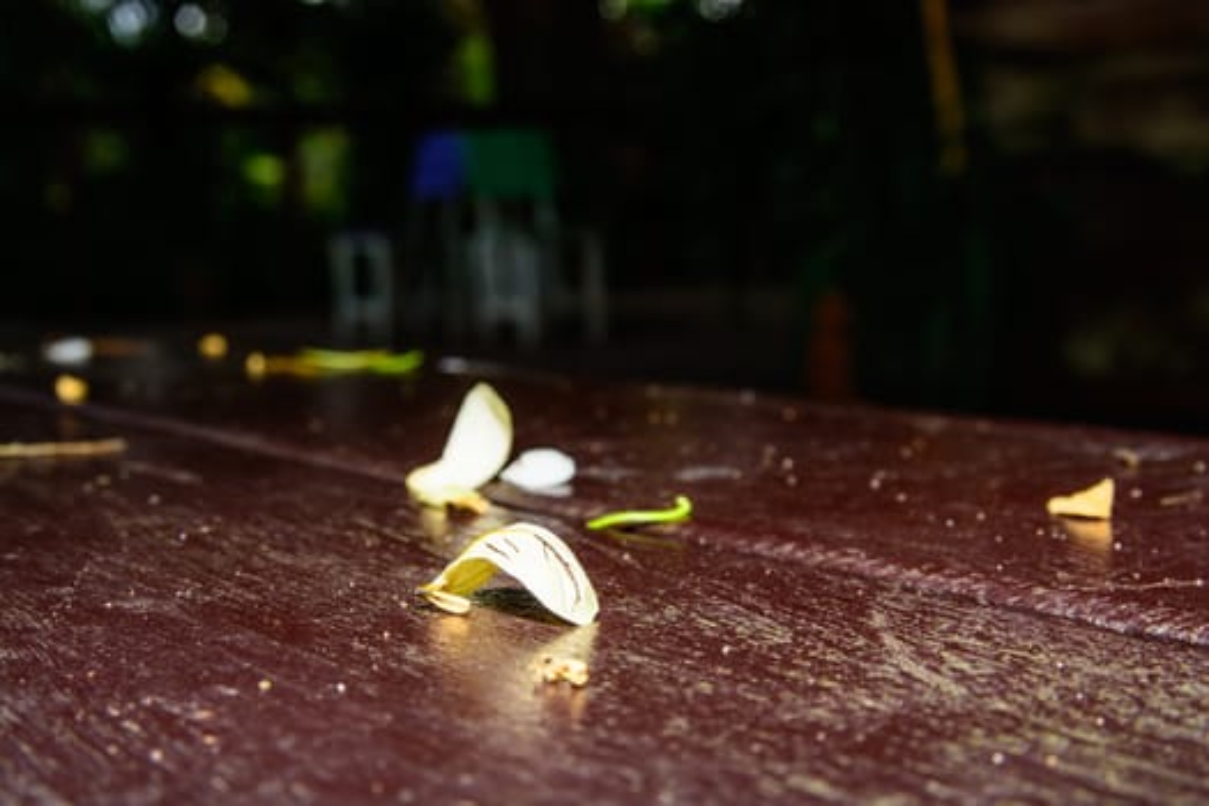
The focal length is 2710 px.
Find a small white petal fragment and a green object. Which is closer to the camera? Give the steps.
Small white petal fragment: pixel (523, 567), depth ≈ 40.3 cm
Green object: pixel (362, 360), depth ≈ 79.1 cm
Depths: 40.3 < 79.1
Answer: small white petal fragment
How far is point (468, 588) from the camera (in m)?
0.414
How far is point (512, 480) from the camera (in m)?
0.513
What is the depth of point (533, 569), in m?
0.402
